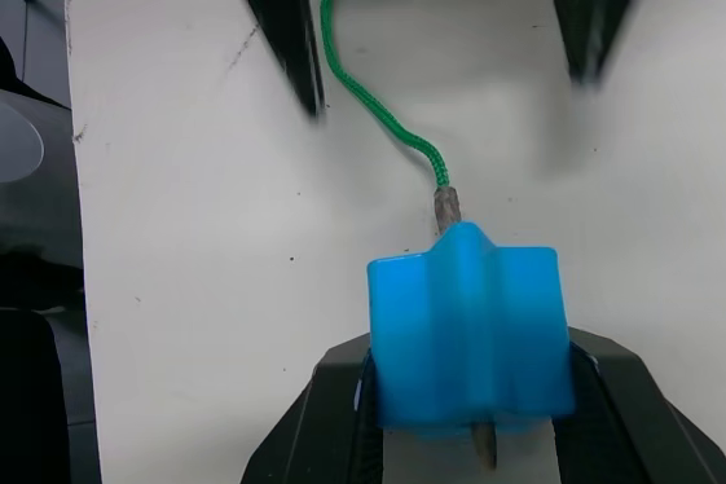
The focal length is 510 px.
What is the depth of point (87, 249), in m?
0.109
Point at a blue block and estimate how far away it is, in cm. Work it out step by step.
Pixel: (469, 341)
Edges: (459, 223), (477, 422)
Span in pixels = √((477 − 459)² + (422 − 223)²) = 200 px
Physical span ≈ 3.0 cm
Depth = focal length × physical span ÷ span in pixels = 510 × 3.0 ÷ 200 = 7.7 cm
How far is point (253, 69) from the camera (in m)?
0.121
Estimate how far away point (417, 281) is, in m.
0.082
